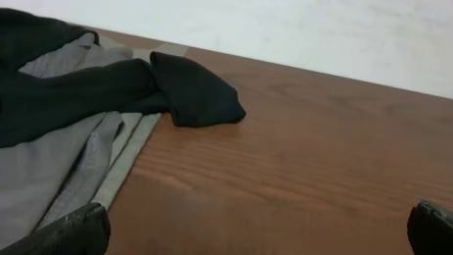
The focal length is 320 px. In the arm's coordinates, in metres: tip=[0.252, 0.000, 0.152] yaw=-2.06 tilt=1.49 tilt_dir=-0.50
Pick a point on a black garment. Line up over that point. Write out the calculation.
Black garment: at (62, 90)
Going straight down, the gripper lands: below the picture
Error right in the picture ≈ -0.183 m
Error up in the picture ≈ 0.220 m
Picture right, in the arm's axes = (cos(yaw), sin(yaw)) = (cos(-2.06), sin(-2.06)) = (-0.470, -0.883)
Picture up, in the arm's axes = (-sin(yaw), cos(yaw)) = (0.883, -0.470)
Move = error right × picture right + error up × picture up = -0.183 × (-0.470, -0.883) + 0.220 × (0.883, -0.470) = (0.280, 0.058) m
Target = tip + move = (0.252, 0.000) + (0.280, 0.058) = (0.532, 0.058) m
Distance to move = √(0.280² + 0.058²) = 0.286 m
Already lined up (within 0.02 m)? 0.286 ≥ 0.02, so no
